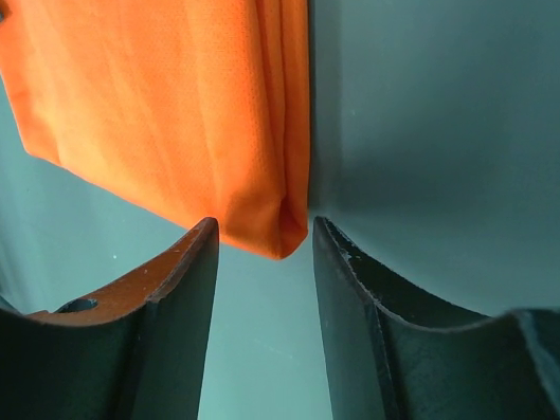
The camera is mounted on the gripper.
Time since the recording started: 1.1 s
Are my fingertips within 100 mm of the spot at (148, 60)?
yep
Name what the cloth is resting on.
A plain grey-green surface.
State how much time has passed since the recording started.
1.1 s
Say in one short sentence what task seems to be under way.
A gripper seems to be handling or folding a piece of orange cloth.
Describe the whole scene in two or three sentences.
A bright orange piece of fabric with a folded edge lies on a plain grey-green surface. Two dark gripper fingers reach in from the bottom of the view, on either side of the fabric's lower corner. Part of the fabric runs out of view at the top.
